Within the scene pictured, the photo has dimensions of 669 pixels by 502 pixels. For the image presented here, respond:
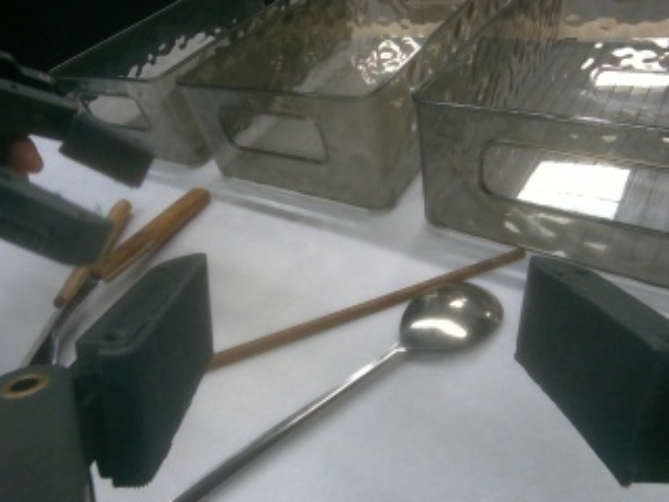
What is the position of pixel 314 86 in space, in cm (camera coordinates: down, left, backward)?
(-15.2, 1.9, -42.1)

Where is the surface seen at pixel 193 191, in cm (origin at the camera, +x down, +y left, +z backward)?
(-4.2, 10.1, -32.1)

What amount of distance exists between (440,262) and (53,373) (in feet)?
0.664

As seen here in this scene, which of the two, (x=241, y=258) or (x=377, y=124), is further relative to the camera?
(x=241, y=258)

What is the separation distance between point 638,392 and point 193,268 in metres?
0.077

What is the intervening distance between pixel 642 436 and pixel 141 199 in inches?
13.84

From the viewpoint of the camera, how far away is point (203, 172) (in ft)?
1.187

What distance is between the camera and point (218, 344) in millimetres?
232

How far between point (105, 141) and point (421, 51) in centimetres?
17.6

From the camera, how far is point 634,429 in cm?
6.9

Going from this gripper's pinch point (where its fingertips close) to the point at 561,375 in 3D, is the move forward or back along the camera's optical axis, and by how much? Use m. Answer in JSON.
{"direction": "back", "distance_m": 0.026}

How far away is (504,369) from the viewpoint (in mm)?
191

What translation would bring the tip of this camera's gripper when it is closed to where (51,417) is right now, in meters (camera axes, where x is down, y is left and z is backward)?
(0.014, 0.041, 0.058)

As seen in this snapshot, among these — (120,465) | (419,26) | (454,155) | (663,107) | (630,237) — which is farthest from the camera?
(419,26)

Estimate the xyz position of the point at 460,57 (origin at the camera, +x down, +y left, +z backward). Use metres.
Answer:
(-0.101, -0.066, -0.237)

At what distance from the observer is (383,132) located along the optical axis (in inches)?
9.59

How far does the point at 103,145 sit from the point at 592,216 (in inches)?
9.07

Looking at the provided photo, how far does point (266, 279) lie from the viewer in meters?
0.259

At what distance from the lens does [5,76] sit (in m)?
0.212

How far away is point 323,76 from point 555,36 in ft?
0.657

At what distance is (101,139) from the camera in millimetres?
222

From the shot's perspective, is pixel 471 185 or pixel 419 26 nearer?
pixel 471 185

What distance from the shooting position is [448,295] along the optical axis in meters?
0.216

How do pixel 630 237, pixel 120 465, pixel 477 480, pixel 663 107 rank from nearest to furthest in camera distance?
pixel 120 465
pixel 477 480
pixel 630 237
pixel 663 107

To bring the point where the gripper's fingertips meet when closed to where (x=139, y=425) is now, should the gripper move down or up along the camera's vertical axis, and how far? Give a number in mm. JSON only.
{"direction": "down", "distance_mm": 19}

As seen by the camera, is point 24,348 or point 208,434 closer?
point 208,434

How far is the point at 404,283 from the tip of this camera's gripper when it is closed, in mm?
128
